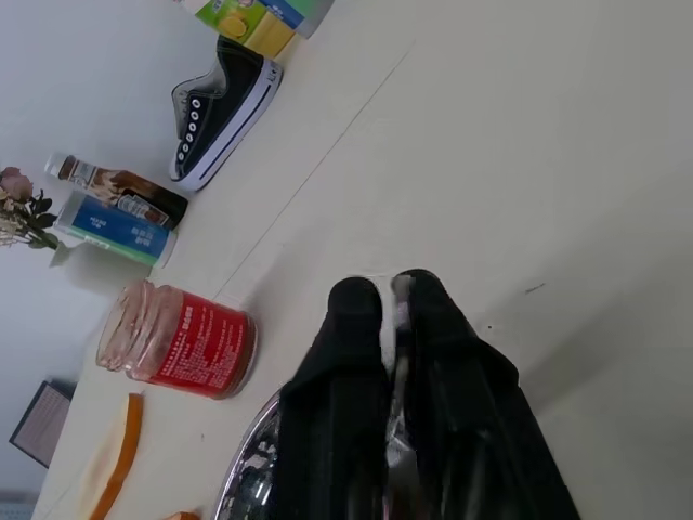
Does the camera see point x=341, y=212 from a shorter distance than point x=426, y=325?
Answer: No
From the camera, how far is the jar at x=179, y=341 in meters?
Answer: Looks like 0.24 m.
Estimate the real-world distance between point x=610, y=272 and point x=286, y=330. I need it in meters.
Answer: Straight line: 0.18 m.
How far does point x=629, y=389 lie from the point of view of this shot in meters?
Answer: The camera is 0.10 m from point x=629, y=389.
What depth does the camera see point x=141, y=321 at in meters?
Answer: About 0.24 m from the camera.
What's the range from the camera to point x=171, y=200 in meters?
Answer: Somewhere near 0.66 m.
What distance is point x=610, y=272 from the camera at in meters?
Answer: Roughly 0.12 m from the viewpoint.
From the camera, how far is point x=286, y=330 in meters?
Answer: Approximately 0.26 m.
